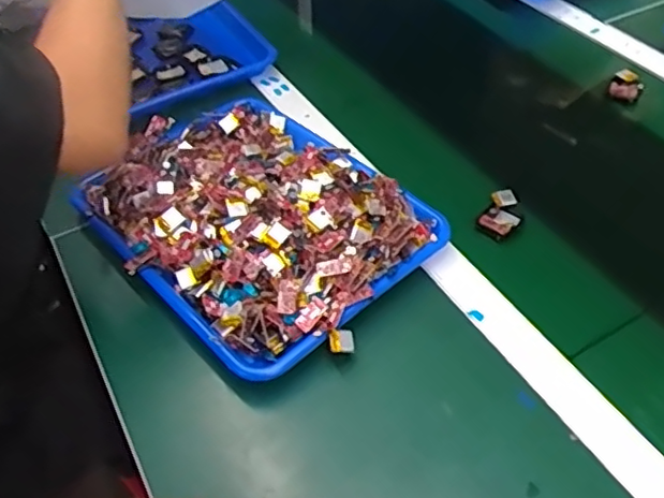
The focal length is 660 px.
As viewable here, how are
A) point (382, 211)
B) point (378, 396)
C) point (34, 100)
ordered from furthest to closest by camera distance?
point (382, 211) > point (378, 396) > point (34, 100)

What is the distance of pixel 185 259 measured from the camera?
597mm

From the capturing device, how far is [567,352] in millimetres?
558

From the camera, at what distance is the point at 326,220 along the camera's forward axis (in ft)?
1.966

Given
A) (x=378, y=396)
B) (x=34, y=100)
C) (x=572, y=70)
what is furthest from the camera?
(x=572, y=70)

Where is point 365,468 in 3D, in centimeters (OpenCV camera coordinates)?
(2.5, 16.6, 49.6)

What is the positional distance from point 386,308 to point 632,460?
0.726ft

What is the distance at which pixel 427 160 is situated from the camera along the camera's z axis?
3.356 ft

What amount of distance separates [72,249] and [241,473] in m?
0.327

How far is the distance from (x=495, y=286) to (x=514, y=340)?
0.184ft

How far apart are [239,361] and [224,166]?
209 mm

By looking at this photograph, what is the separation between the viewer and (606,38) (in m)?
0.872

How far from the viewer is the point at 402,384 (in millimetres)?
535

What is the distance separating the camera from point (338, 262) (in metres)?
0.559

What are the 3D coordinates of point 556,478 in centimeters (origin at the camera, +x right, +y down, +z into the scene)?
(16.3, 16.6, 47.7)

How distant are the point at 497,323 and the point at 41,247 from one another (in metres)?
0.400

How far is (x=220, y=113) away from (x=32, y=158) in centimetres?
29.0

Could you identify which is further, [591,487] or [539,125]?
[539,125]

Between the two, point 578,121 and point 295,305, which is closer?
point 295,305

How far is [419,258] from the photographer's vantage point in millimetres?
586

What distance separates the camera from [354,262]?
1.839 ft

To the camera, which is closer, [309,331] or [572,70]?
[309,331]

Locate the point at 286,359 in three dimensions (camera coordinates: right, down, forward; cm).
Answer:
(-3.6, 8.8, 52.4)
